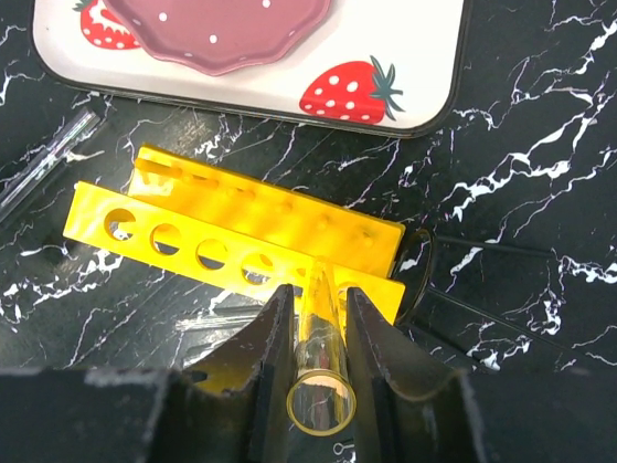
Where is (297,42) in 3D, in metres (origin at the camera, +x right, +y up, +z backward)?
(-0.009, 0.157, -0.362)

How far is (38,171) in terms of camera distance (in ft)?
1.250

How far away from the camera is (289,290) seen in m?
0.138

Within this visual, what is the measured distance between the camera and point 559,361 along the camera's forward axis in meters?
0.377

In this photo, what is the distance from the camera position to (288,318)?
4.42 inches

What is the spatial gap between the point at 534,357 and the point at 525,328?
0.092 feet

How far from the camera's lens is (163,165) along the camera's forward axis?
0.365 metres

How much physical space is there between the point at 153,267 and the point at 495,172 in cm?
30.9

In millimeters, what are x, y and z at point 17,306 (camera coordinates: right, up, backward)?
(-260, -67, -391)

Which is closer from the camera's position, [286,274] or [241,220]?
[286,274]

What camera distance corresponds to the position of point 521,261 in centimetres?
37.3

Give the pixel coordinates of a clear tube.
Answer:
(321, 349)

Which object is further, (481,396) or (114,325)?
(114,325)

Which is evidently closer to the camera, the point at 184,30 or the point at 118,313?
the point at 184,30

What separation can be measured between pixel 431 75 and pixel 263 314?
310 mm

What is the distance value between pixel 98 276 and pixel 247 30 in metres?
0.247

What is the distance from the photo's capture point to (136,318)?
388 mm

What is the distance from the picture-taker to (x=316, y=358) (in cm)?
12.3
